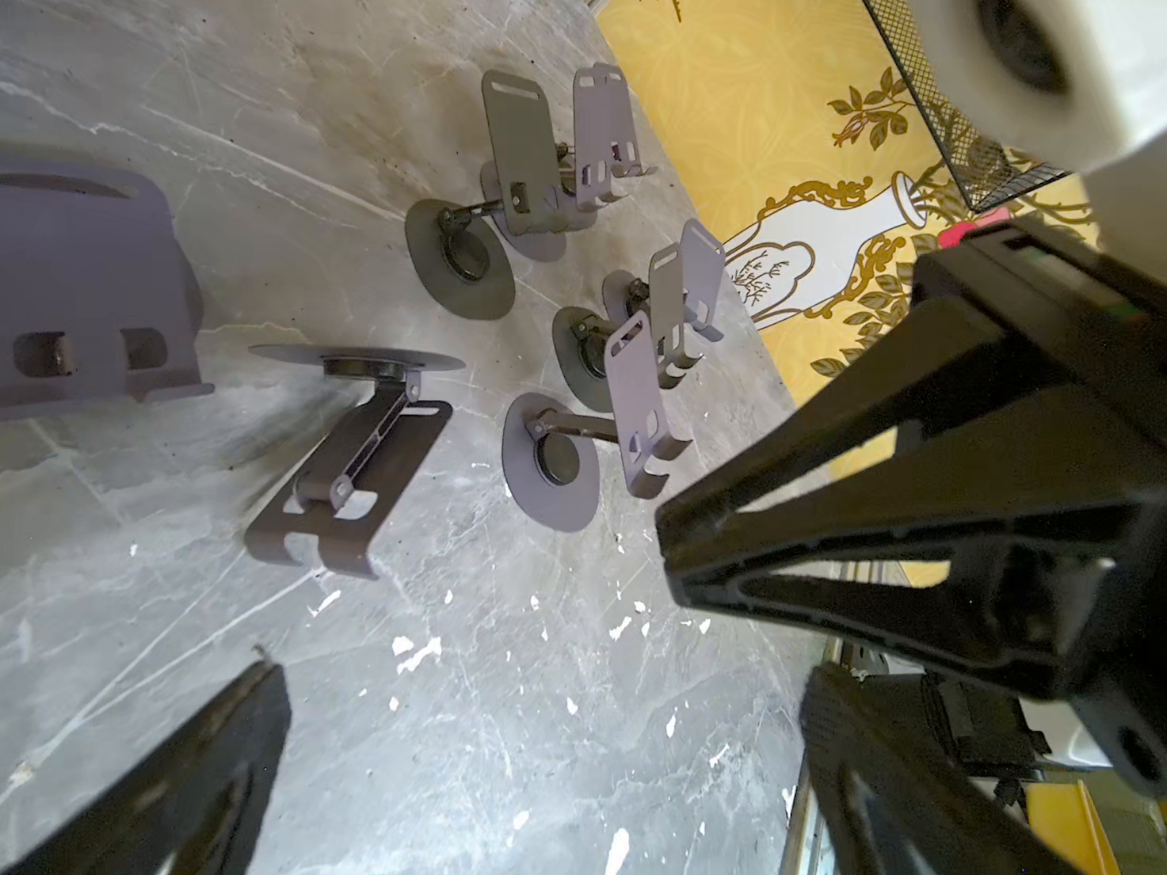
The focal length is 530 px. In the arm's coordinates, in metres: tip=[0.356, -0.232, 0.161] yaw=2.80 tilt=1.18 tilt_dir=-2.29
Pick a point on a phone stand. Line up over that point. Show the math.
Phone stand: at (349, 466)
Going straight down, the gripper lands at: (258, 724)
Error right in the picture ≈ -0.001 m
Error up in the picture ≈ 0.078 m
Picture right, in the arm's axes = (cos(yaw), sin(yaw)) = (cos(2.80), sin(2.80)) = (-0.942, 0.335)
Picture up, in the arm's axes = (-sin(yaw), cos(yaw)) = (-0.335, -0.942)
Move = error right * picture right + error up * picture up = -0.001 * (-0.942, 0.335) + 0.078 * (-0.335, -0.942) = (-0.025, -0.074) m
New position = tip + move = (0.356, -0.232) + (-0.025, -0.074) = (0.331, -0.306) m
Distance to move = sqrt((-0.025)^2 + (-0.074)^2) = 0.078 m
Lined up before the move (within 0.02 m)? 0.078 >= 0.02, so no
